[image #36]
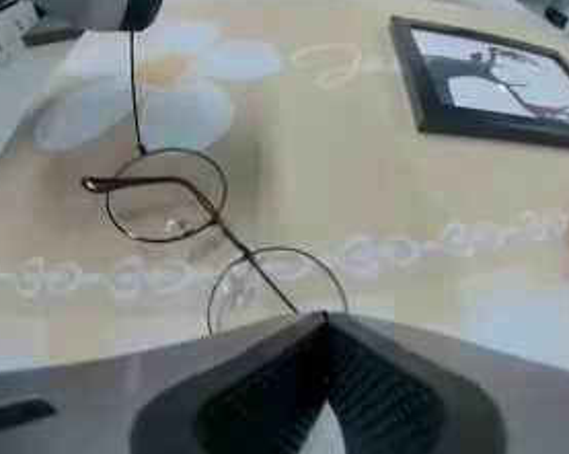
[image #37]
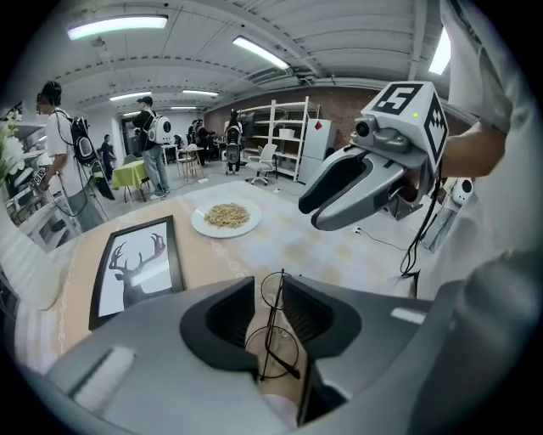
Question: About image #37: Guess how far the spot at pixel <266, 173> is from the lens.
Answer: 120.7 inches

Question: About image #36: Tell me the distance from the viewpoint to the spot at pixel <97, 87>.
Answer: 7.9 inches

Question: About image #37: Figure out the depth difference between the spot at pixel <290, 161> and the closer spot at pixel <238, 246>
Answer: 121.6 inches

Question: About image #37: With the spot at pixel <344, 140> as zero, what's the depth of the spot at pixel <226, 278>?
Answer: -90.4 inches

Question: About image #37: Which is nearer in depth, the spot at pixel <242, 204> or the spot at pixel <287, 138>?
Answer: The spot at pixel <242, 204>

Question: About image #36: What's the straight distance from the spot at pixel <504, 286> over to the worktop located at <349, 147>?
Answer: 4.3 inches

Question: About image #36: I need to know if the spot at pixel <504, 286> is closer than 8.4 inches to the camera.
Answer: Yes

